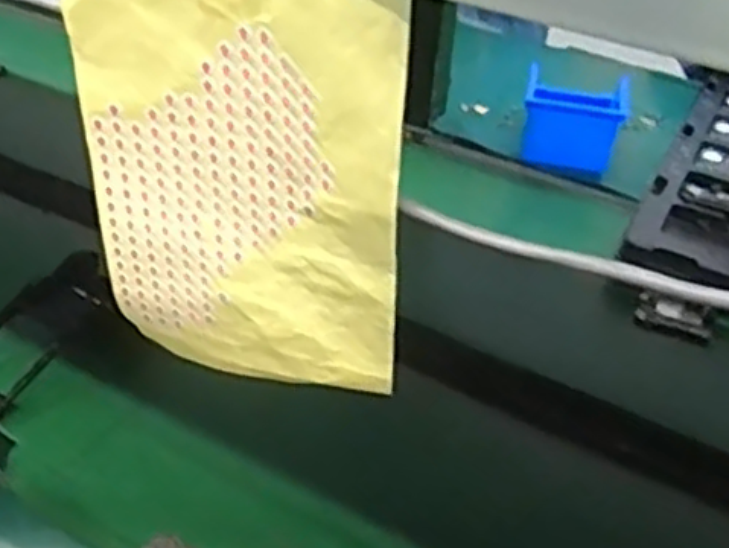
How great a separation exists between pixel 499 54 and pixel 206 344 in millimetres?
1139

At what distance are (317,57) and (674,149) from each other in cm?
82.6

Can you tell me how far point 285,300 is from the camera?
373mm

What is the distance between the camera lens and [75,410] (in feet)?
2.321

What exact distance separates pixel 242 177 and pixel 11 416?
440mm

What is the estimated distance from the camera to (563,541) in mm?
692

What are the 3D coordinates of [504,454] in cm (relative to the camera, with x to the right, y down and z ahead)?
(11.2, 14.7, 73.9)

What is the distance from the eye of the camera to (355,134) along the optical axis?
312 mm

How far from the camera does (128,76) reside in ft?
1.086

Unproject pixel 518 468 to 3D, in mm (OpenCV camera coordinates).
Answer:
(122, 157, 731)

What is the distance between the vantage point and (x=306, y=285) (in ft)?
1.200

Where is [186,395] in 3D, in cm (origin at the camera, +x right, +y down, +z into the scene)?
(-15.2, 10.4, 76.7)

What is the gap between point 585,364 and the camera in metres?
0.963

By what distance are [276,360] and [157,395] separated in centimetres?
40.1

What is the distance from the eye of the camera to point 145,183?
1.169 feet

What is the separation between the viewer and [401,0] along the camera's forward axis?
280mm
